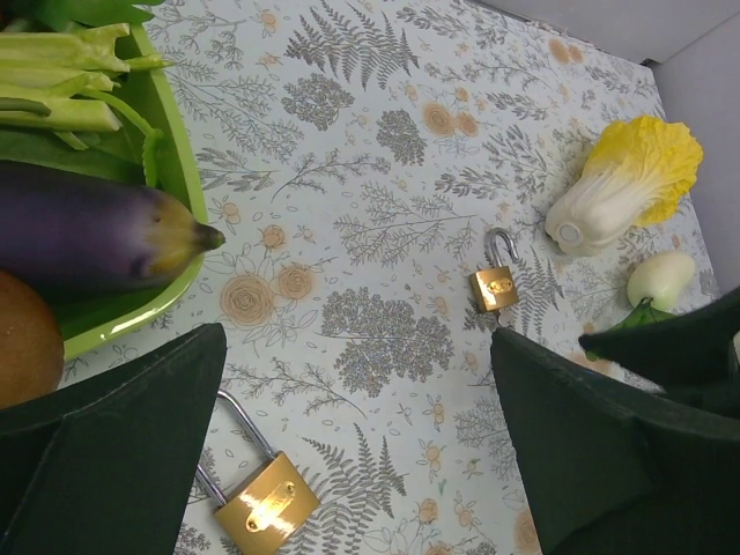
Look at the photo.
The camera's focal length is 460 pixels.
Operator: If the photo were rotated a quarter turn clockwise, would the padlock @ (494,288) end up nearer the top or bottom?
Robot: Bottom
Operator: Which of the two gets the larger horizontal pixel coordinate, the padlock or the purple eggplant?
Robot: The padlock
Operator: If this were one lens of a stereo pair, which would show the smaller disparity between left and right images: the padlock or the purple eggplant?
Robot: The padlock
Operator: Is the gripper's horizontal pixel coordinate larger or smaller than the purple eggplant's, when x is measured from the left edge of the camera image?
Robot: Larger
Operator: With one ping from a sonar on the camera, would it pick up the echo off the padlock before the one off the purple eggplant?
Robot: No
